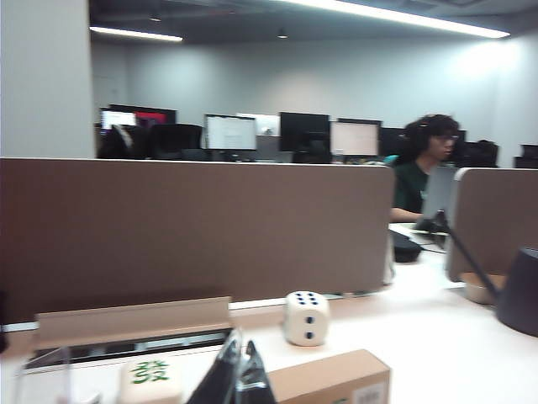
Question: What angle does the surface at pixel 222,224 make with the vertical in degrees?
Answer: ~2 deg

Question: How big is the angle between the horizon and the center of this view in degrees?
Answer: ~12 deg

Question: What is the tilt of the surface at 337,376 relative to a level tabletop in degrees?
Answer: ~2 deg

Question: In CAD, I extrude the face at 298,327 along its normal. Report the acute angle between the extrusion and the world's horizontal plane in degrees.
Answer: ~2 deg

